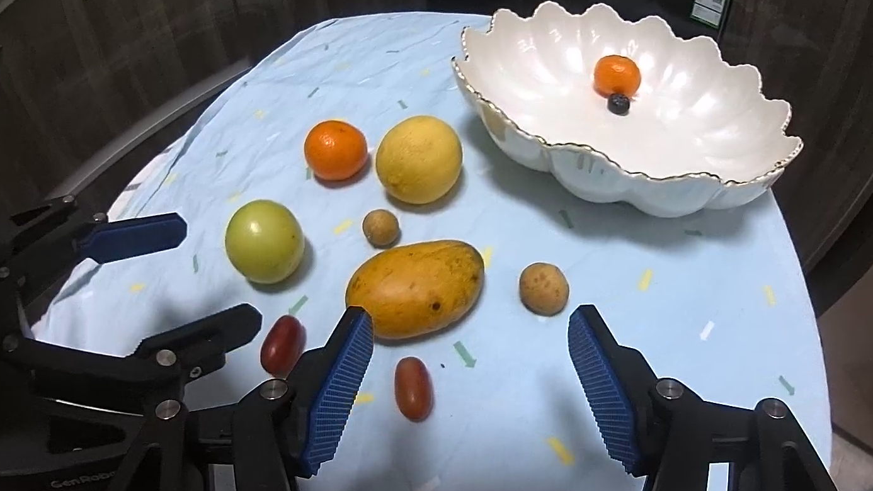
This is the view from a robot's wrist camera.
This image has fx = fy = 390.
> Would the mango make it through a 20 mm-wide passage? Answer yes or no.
no
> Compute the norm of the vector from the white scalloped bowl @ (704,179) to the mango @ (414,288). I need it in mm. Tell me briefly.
It's about 153 mm.
